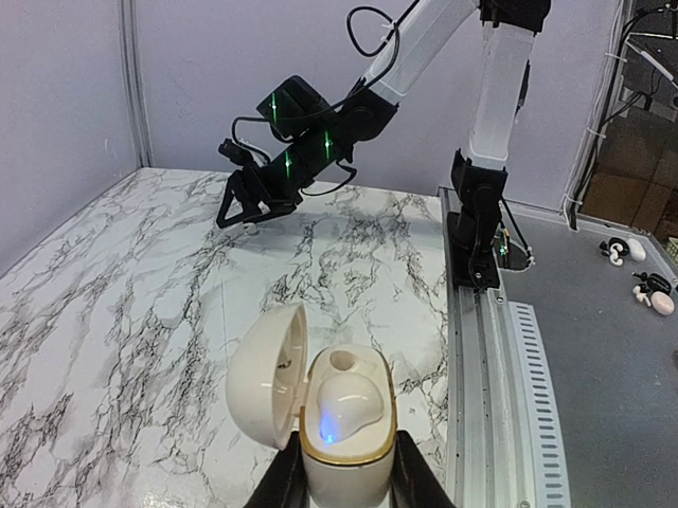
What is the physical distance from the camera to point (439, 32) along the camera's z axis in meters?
0.339

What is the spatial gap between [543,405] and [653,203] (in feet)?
9.306

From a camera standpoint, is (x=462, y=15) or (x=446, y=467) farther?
(x=462, y=15)

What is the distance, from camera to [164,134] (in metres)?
0.770

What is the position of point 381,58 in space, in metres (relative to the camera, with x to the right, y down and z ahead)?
(0.042, -0.232, 0.365)

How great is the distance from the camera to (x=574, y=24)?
0.460 metres

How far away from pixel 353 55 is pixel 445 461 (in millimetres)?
661

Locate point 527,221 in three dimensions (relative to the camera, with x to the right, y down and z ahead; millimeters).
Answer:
(355, -77, 636)

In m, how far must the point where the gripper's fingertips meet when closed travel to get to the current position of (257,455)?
0.226

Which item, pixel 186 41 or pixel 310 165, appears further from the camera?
pixel 186 41

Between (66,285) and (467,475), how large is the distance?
56.4 cm

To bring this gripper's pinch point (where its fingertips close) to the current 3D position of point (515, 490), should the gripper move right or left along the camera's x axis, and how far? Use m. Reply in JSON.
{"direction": "right", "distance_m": 0.149}

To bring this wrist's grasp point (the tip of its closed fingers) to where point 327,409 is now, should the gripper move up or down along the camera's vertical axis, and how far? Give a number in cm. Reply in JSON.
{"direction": "up", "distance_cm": 2.1}

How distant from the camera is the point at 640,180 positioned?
1981mm

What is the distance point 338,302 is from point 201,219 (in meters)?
0.299

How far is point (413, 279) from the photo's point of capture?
0.473 meters

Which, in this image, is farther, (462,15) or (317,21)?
(317,21)

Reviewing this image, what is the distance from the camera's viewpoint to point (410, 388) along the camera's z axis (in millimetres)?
337

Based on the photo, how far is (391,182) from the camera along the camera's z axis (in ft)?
2.426

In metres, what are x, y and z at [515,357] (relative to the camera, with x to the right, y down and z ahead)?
(0.197, 0.111, 0.373)

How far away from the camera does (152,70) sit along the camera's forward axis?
674 millimetres

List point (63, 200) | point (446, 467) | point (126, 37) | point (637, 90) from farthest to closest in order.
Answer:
point (126, 37)
point (63, 200)
point (637, 90)
point (446, 467)

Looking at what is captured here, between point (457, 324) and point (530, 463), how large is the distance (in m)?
0.189

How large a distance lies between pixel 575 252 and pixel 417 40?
46.4cm

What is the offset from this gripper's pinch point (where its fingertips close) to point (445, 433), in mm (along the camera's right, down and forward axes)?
(92, 107, 204)

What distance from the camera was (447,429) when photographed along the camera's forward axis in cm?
30.1

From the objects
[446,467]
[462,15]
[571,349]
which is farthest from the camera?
[571,349]
